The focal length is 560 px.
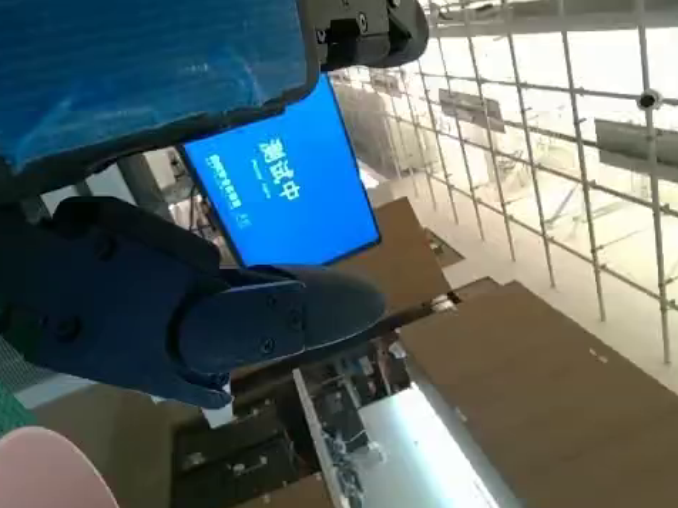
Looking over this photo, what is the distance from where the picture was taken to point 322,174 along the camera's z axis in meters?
1.16

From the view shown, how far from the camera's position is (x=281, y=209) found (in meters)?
1.17

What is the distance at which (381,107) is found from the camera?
218.96 inches

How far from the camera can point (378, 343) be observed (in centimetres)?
359.4

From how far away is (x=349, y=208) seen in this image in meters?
1.20

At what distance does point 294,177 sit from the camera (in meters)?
1.15

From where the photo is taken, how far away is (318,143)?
3.726ft
